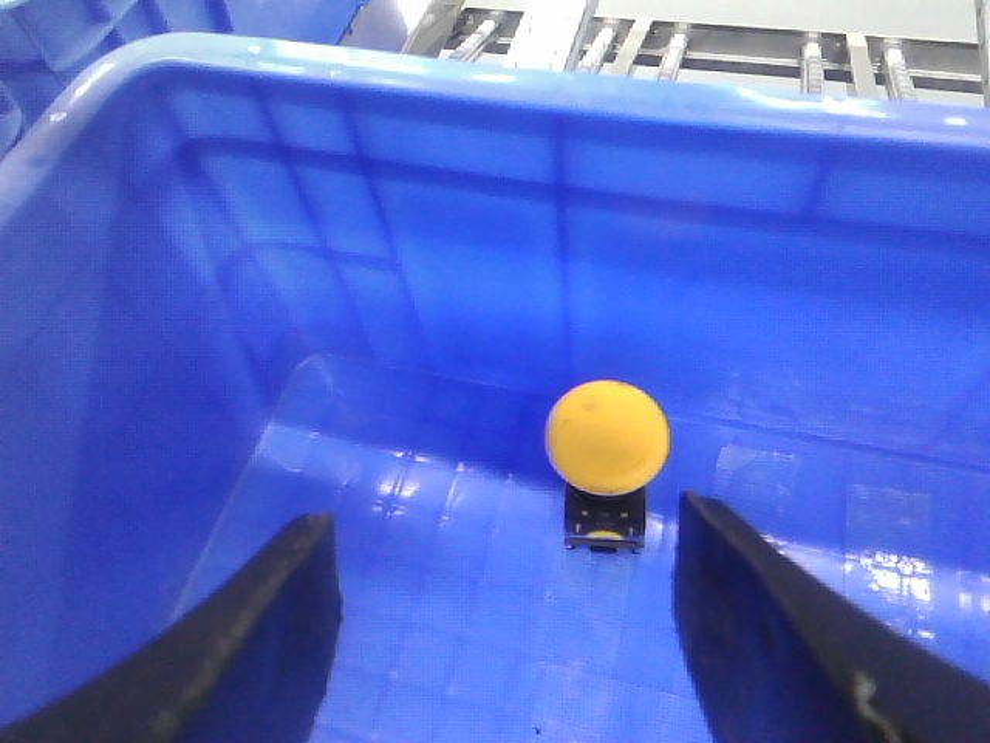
The yellow button is how far from the camera?
a. 0.477 meters b. 0.948 meters c. 1.885 meters d. 0.240 meters
Answer:
d
The button-filled bright-blue plastic crate seen at (311, 277) is how far from the camera?
a. 0.306 meters b. 0.172 meters c. 0.544 meters d. 0.097 meters
Answer:
a
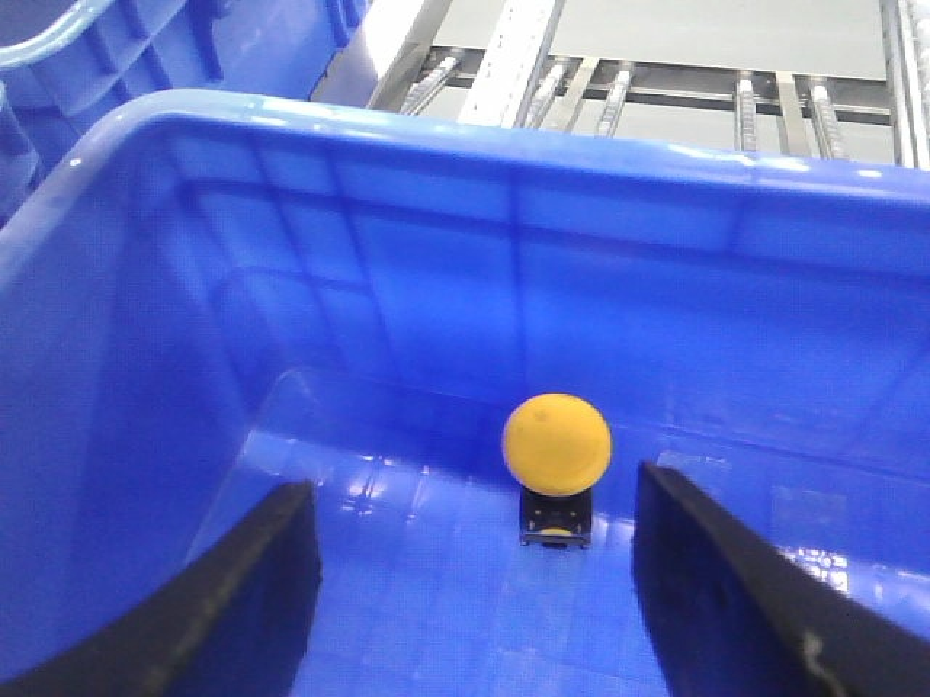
The button-filled bright-blue plastic crate seen at (259, 291) is how far from the camera?
a. 0.702 meters b. 0.322 meters c. 0.147 meters
Answer:
b
The yellow button is how far from the camera?
a. 0.501 meters b. 0.254 meters
Answer:
b
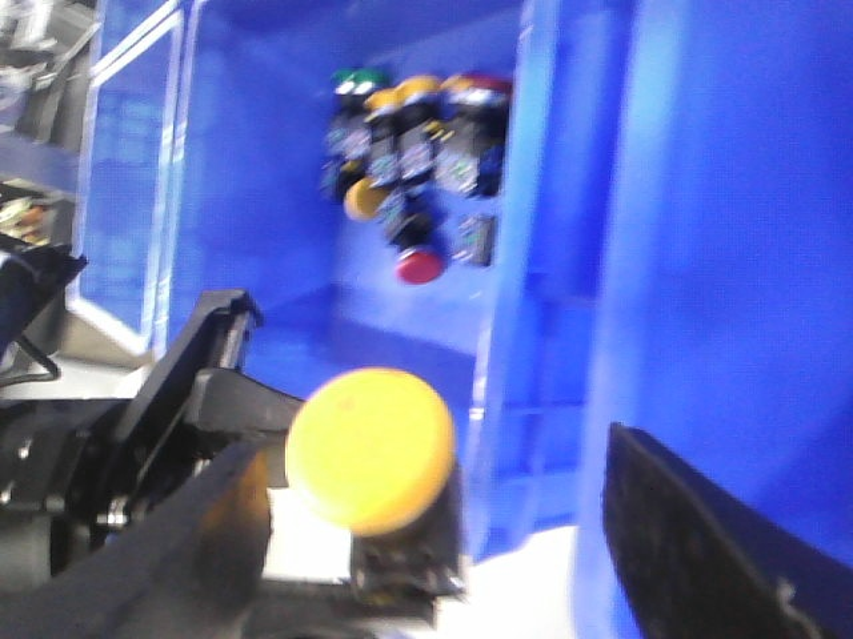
The yellow button seen at (368, 455) is how far from the camera?
a. 0.075 meters b. 0.522 meters c. 0.143 meters d. 0.273 meters
Answer:
c
The dark red button seen at (419, 265) is how far from the camera?
a. 0.951 meters b. 0.267 meters c. 0.503 meters d. 0.141 meters
Answer:
c
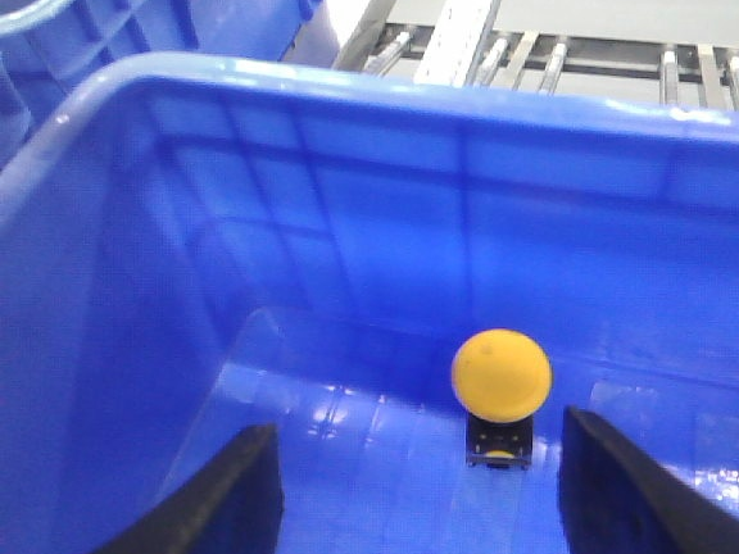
The button-filled bright-blue plastic crate seen at (244, 243) is how far from the camera?
a. 1.100 meters b. 0.315 meters c. 0.589 meters d. 2.053 meters
Answer:
b
The yellow button is how far from the camera?
a. 0.130 meters b. 0.069 meters c. 0.245 meters d. 0.037 meters
Answer:
c
